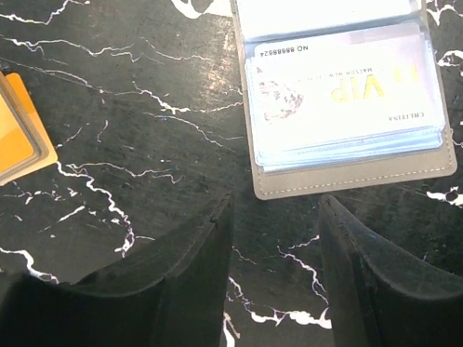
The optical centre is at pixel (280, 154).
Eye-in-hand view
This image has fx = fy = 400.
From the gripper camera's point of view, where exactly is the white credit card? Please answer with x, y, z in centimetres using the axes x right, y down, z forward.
(3.4, -3.6, 21.3)

